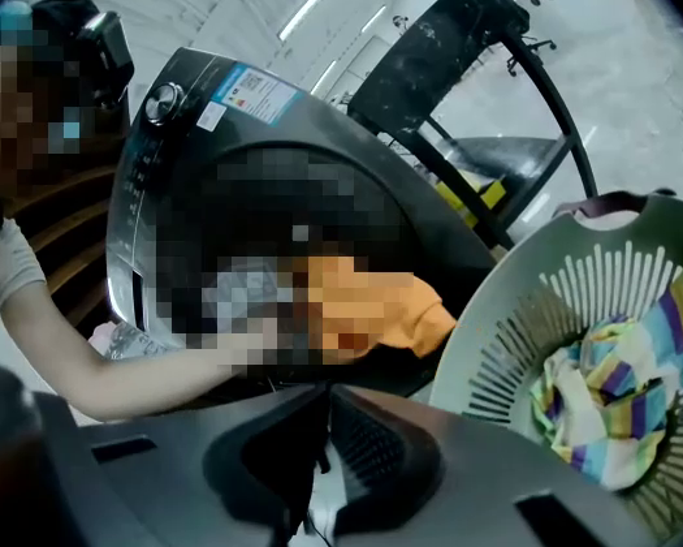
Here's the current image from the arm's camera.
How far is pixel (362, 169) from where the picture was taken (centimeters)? around 25.9 centimeters
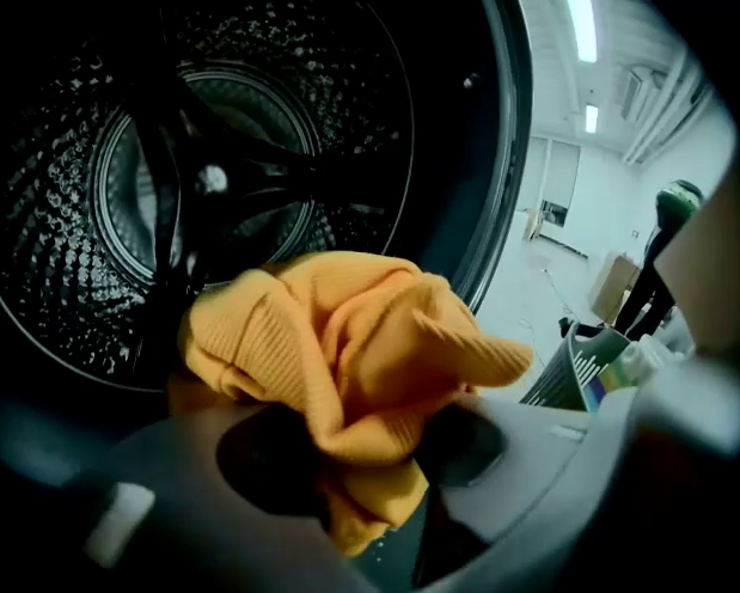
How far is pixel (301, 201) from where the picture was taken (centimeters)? around 43.1 centimeters
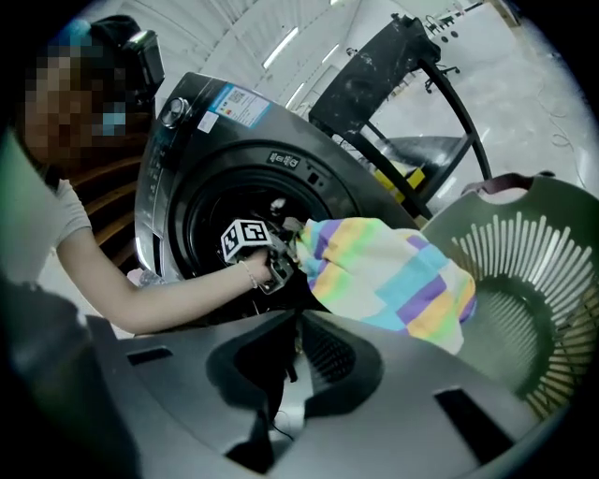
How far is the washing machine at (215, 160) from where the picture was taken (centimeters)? around 22.5 centimeters
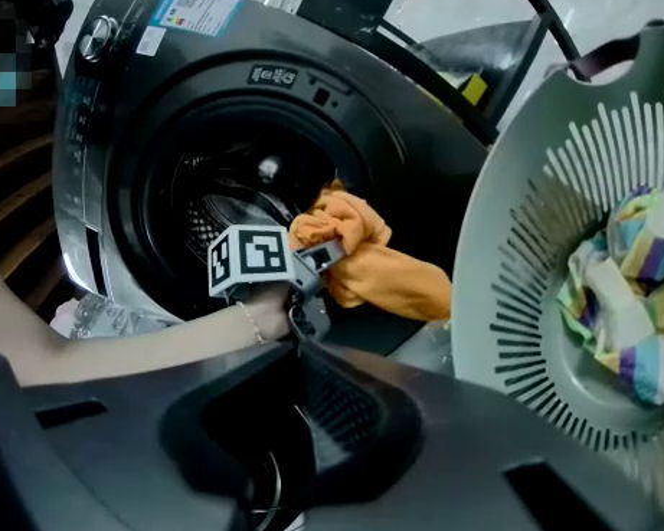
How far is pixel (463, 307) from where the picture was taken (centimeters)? around 18.0 centimeters
